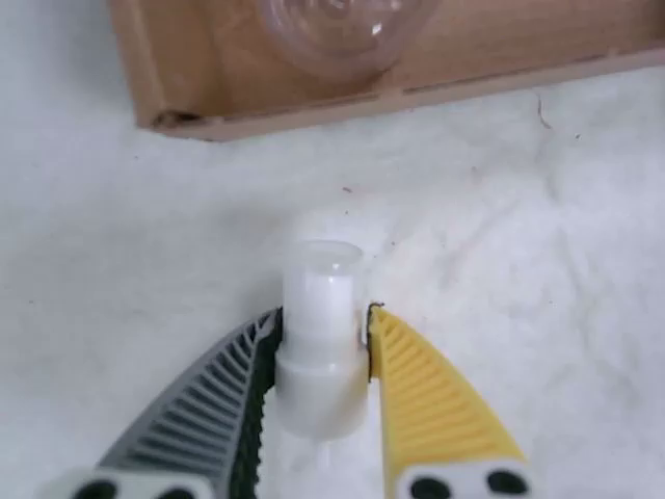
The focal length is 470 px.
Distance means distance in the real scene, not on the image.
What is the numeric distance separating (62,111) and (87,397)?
0.274 feet

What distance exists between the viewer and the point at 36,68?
13.0cm

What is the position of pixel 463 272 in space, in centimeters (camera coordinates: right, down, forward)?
(4.0, 0.7, 14.4)

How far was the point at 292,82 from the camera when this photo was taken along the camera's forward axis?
0.133 m

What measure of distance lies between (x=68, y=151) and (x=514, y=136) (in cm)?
13.0

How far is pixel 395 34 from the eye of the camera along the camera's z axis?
13.1cm

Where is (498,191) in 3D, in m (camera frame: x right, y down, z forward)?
(0.050, -0.018, 0.142)

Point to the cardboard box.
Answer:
(364, 93)

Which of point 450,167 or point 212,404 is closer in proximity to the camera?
point 212,404

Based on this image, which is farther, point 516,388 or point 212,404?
point 516,388

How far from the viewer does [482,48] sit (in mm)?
135

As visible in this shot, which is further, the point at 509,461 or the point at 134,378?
the point at 134,378

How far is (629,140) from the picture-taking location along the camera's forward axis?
5.64 inches

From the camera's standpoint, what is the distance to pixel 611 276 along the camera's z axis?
148 mm

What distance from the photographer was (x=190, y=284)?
139 millimetres

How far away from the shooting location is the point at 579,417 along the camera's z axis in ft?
0.501

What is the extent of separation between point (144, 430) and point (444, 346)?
0.300 ft
